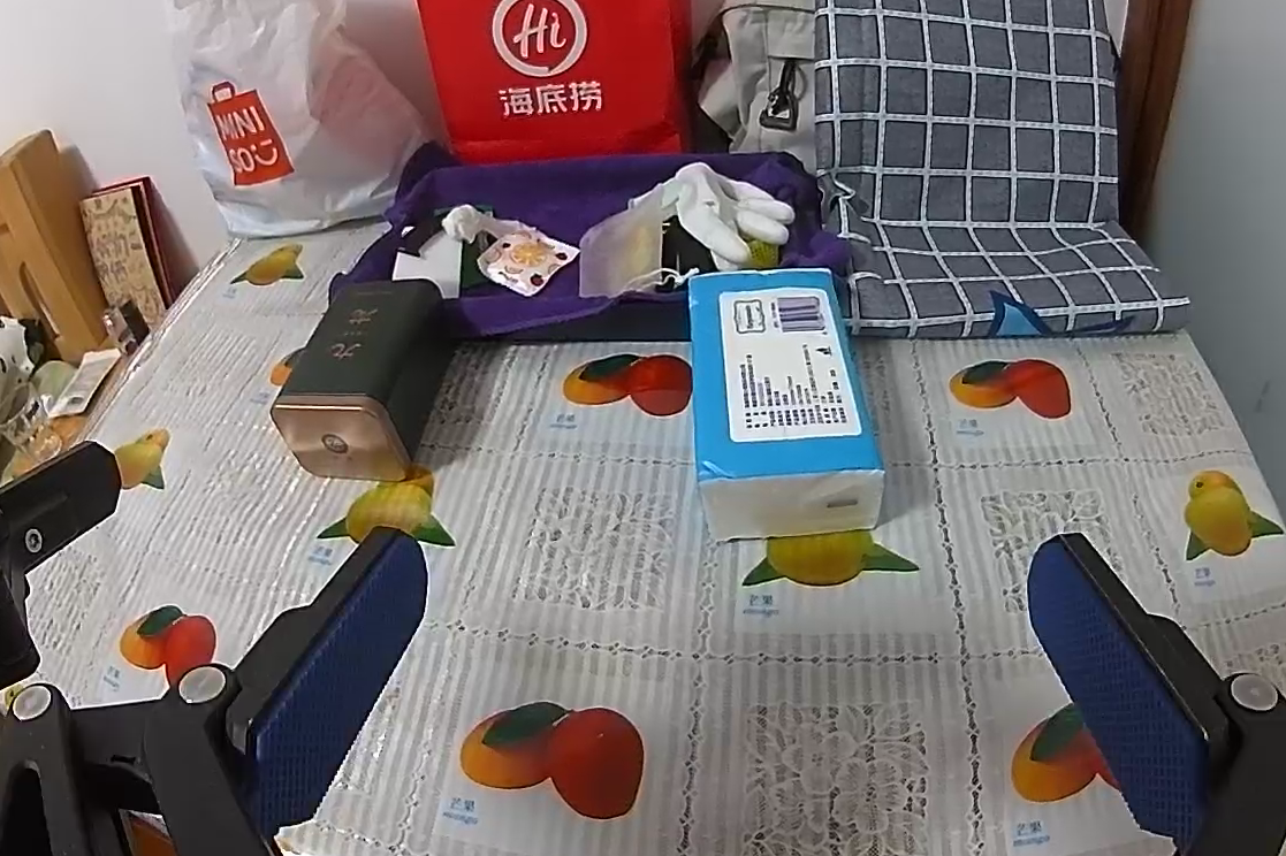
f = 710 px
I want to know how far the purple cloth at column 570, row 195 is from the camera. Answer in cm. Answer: The depth is 61.8 centimetres.
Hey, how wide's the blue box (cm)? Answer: I'd estimate 8.7 centimetres.
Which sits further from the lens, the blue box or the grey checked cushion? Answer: That would be the grey checked cushion.
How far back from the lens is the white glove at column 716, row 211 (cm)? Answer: Approximately 47.9 centimetres.
